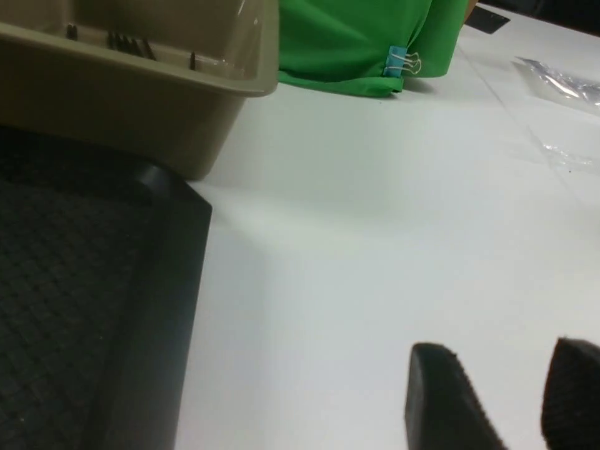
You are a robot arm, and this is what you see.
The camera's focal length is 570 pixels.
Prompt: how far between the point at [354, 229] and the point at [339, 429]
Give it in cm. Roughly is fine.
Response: 17 centimetres.

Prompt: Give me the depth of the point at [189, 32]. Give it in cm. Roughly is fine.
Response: 59 centimetres.

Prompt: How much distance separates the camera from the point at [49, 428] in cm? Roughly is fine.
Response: 22 centimetres.

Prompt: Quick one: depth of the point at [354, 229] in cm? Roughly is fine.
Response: 41 centimetres.

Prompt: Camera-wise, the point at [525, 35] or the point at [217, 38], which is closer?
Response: The point at [217, 38].

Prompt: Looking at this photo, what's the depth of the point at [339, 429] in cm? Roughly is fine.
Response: 27 centimetres.

